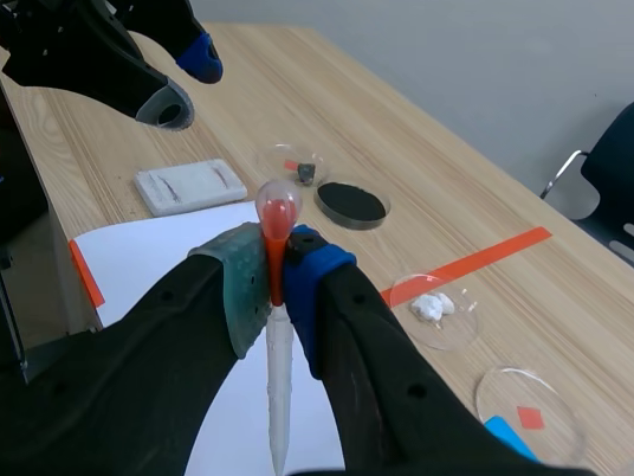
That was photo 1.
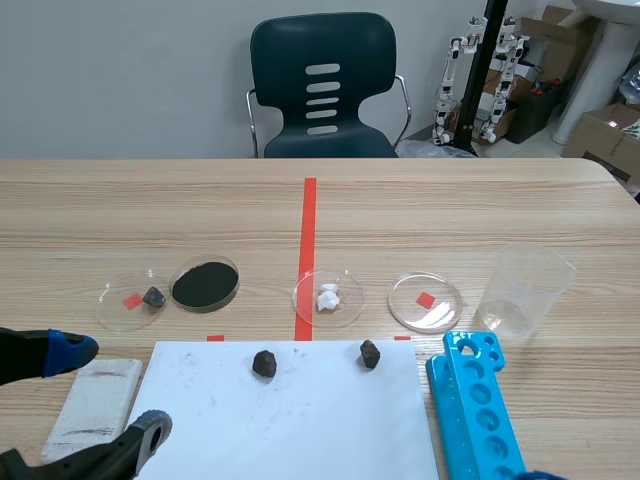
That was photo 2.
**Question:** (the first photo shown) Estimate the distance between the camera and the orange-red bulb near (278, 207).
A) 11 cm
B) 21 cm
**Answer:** A

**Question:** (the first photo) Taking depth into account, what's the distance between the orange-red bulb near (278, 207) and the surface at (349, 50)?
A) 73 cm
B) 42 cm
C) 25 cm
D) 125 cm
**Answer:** D

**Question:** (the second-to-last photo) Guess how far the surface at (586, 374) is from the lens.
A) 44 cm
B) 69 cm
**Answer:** A

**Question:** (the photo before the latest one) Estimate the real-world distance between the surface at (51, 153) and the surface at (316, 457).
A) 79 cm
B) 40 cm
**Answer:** B

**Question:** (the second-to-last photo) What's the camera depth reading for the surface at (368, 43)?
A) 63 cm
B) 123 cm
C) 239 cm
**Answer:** B

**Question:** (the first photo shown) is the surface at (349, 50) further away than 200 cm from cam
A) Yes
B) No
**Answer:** B

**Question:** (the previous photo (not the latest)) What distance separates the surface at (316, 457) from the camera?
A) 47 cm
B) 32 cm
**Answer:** B

